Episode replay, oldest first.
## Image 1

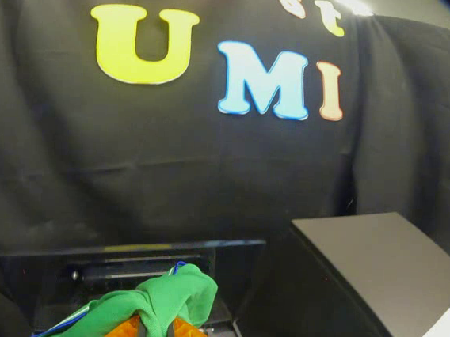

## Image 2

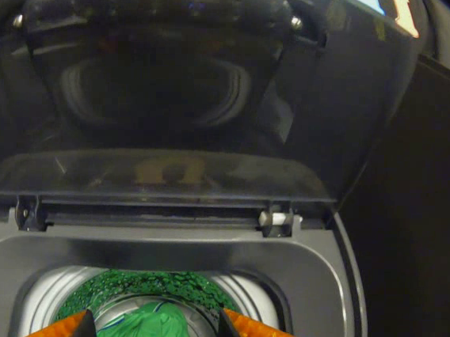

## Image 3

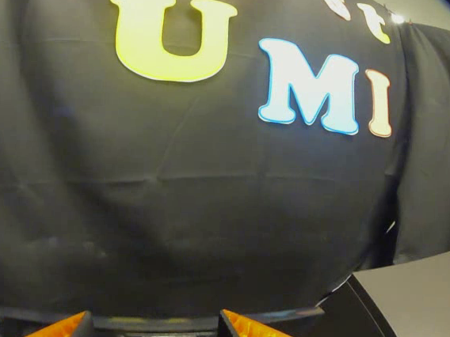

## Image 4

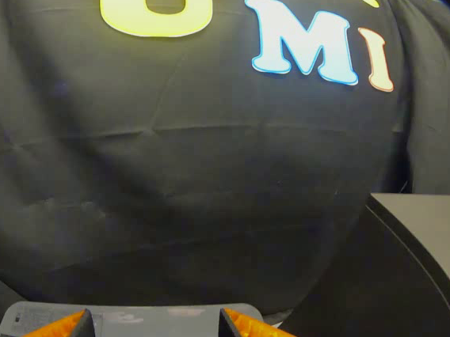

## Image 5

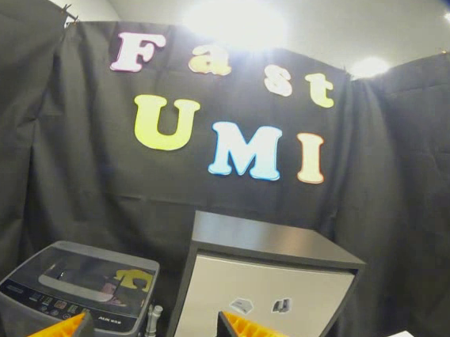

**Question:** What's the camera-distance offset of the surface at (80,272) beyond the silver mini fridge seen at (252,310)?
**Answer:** 107mm

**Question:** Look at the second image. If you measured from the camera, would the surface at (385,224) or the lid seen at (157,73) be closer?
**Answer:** The lid seen at (157,73)

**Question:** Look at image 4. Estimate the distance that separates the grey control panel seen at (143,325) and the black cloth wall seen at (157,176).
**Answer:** 443mm

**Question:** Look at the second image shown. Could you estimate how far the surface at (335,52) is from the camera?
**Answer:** 159mm

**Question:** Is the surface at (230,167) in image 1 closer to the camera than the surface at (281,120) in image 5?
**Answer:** Yes

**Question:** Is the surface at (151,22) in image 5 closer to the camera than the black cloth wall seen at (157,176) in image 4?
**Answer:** No

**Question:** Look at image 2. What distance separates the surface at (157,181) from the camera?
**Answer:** 212mm

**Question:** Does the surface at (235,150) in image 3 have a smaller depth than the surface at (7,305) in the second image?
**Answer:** No

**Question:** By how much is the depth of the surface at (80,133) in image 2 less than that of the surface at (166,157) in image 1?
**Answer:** 606mm

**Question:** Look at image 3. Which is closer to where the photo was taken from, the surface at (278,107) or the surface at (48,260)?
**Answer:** The surface at (48,260)

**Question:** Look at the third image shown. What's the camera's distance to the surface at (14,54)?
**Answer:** 366mm

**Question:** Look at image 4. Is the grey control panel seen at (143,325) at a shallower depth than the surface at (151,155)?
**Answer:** Yes

